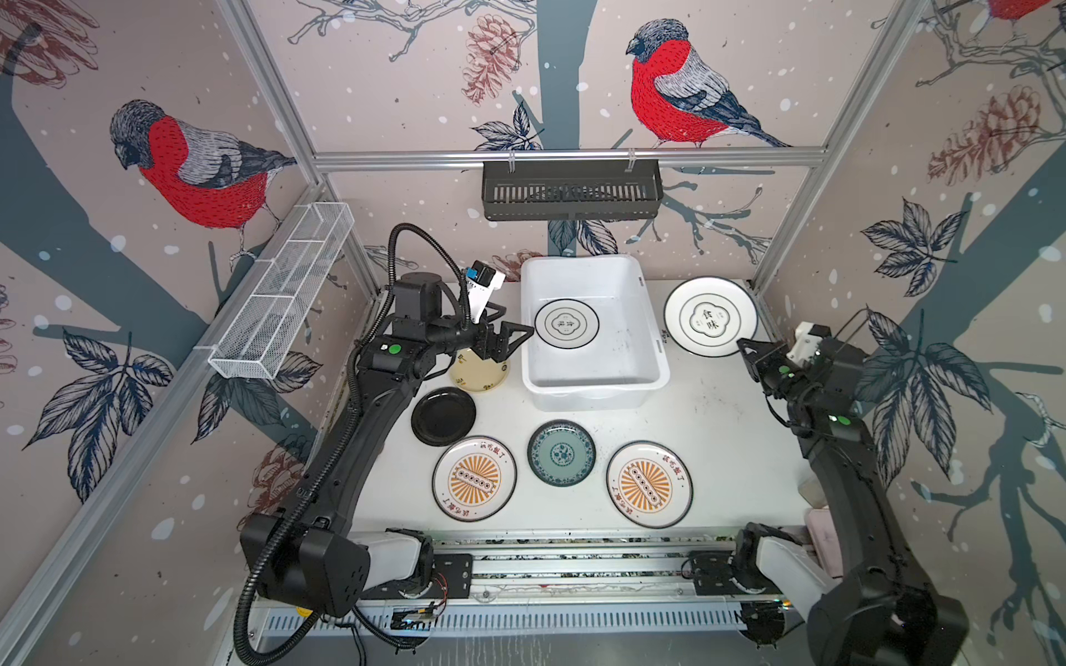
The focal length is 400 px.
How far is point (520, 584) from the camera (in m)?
0.740
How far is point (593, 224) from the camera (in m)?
1.127
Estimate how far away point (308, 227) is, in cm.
90.8
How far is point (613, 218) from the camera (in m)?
1.122
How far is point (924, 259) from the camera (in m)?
0.695
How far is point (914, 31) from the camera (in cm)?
73.6
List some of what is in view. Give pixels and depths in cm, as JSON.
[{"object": "white wire mesh shelf", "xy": [249, 348], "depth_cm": 70.7}, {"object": "black hanging wire basket", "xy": [544, 190], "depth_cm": 108.0}, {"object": "teal floral plate", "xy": [562, 453], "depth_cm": 89.8}]
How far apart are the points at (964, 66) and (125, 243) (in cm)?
127.6
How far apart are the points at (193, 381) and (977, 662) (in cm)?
133.8
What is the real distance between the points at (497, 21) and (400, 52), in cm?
20.4
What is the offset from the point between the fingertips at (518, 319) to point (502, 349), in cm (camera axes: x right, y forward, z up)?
-2.0, -8.5, -4.8
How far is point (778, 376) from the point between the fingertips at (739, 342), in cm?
12.8
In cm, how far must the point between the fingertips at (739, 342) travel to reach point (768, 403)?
14.6
